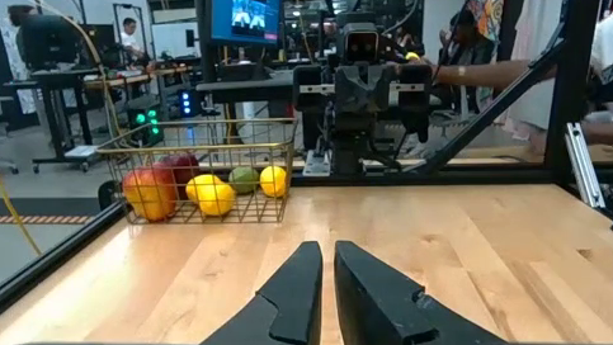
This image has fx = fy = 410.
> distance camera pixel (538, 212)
61.2 cm.
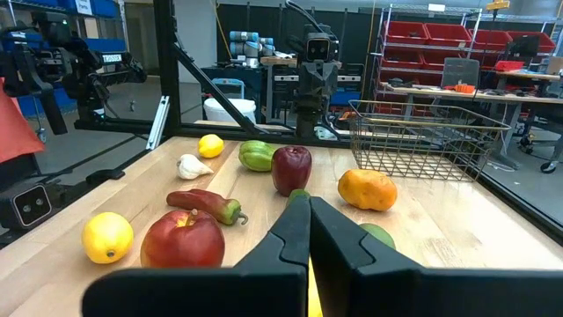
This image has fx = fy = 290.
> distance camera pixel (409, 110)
341.0 cm.
